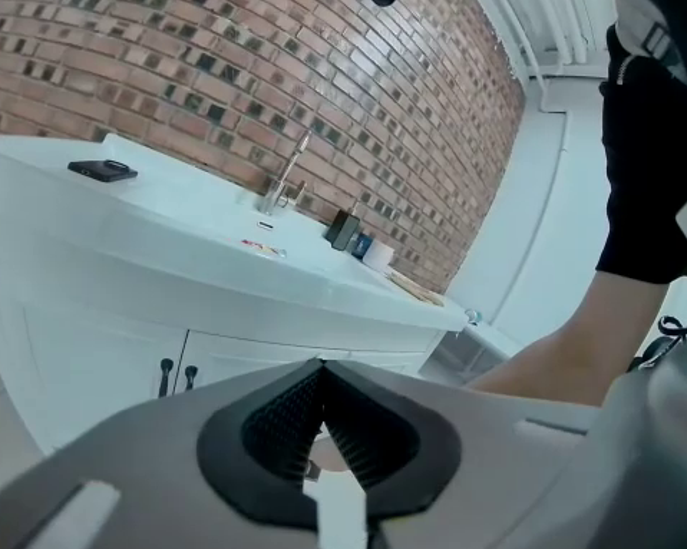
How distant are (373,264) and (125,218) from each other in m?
0.678

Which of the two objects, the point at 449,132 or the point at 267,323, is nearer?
the point at 267,323

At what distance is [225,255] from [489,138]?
1567 millimetres

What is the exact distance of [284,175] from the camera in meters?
0.564

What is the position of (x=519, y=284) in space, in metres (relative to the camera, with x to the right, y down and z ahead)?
(1.063, 0.076, 1.134)

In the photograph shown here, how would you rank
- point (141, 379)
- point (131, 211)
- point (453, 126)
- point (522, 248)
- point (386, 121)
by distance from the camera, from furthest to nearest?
point (522, 248)
point (453, 126)
point (386, 121)
point (141, 379)
point (131, 211)

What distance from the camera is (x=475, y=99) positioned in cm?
87.8

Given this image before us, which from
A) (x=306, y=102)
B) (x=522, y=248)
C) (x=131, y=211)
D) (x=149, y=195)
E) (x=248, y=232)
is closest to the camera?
(x=131, y=211)

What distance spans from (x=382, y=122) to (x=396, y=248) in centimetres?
57.0

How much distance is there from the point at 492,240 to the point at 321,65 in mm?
1403

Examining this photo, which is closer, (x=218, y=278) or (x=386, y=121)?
(x=218, y=278)

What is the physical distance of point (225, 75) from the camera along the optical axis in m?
0.402

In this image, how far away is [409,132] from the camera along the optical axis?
2.564 ft

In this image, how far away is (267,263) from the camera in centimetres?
20.6

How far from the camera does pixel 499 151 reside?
1168 millimetres

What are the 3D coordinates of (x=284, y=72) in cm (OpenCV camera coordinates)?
(-16.2, -59.8, 47.2)

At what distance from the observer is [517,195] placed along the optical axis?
1210 mm

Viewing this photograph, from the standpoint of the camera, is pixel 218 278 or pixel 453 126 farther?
pixel 453 126

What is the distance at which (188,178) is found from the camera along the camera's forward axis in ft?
1.453

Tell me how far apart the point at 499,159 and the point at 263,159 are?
1517mm

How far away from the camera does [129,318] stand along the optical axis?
0.188m

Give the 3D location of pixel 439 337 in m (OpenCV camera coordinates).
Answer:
(0.278, 0.184, 0.600)

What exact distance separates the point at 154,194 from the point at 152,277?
272 millimetres
